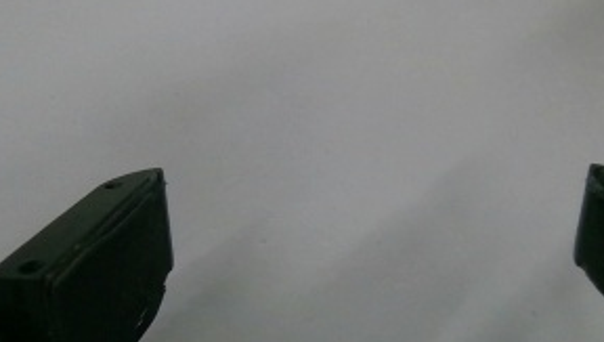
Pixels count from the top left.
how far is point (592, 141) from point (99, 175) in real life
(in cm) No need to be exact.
15 cm or so.

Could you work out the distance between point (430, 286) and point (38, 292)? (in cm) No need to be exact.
That's roughly 9 cm.

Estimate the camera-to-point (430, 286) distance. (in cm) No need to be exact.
Point (430, 286) sits about 12 cm away.

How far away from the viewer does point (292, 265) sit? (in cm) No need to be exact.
I'd estimate 12 cm.

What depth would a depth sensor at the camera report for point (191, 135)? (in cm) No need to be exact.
14 cm.

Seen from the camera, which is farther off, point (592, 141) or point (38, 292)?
Point (592, 141), by depth.

